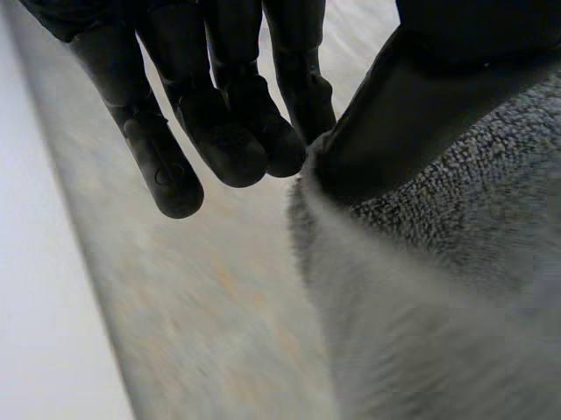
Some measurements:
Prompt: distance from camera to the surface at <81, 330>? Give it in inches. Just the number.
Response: 26

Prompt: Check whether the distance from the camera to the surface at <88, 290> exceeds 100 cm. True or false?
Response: false

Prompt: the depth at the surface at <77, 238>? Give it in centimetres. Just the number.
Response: 72

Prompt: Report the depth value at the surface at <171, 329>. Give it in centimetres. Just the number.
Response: 63

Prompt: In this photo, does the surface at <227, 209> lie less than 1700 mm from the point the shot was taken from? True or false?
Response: true

